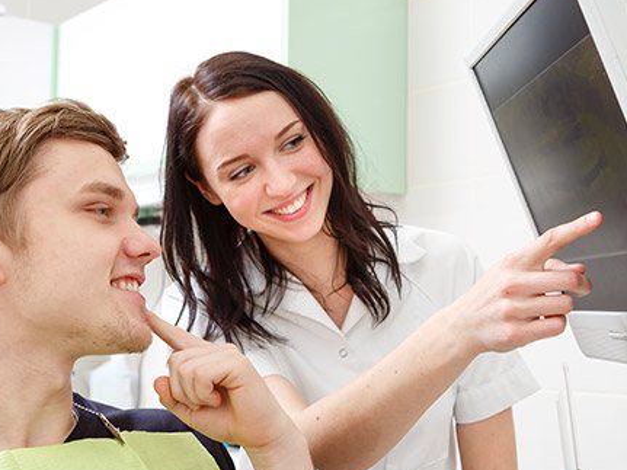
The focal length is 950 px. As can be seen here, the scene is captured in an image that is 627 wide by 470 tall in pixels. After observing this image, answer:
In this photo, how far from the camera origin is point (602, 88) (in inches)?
35.5

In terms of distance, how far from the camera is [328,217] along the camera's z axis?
4.92 ft

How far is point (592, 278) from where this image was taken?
1117 millimetres

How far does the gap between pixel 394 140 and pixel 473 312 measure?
134cm

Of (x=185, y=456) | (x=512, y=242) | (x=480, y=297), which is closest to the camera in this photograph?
(x=480, y=297)

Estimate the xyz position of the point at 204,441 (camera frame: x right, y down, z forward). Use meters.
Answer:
(-0.16, 0.29, 1.35)

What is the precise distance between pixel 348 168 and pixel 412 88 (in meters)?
0.90

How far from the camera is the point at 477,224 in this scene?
2165mm

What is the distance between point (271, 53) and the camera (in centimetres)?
220

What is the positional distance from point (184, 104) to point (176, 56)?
1.20 metres

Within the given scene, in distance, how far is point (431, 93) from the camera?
90.9 inches

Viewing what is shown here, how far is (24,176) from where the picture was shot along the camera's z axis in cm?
117

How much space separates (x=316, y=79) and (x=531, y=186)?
1031mm

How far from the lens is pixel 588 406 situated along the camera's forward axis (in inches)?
76.4

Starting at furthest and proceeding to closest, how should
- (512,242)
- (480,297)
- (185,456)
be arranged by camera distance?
(512,242) > (185,456) > (480,297)

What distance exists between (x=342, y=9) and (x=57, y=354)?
1.33 meters

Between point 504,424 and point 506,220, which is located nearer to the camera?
point 504,424

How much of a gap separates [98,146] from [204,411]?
37 centimetres

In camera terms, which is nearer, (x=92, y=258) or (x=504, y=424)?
(x=92, y=258)

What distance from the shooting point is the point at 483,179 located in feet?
7.08

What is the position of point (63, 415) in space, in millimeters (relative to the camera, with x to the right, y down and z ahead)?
(-321, 232, 1216)

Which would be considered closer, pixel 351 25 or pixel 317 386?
pixel 317 386

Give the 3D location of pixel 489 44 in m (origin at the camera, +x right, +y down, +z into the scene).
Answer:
(0.22, -0.24, 1.19)
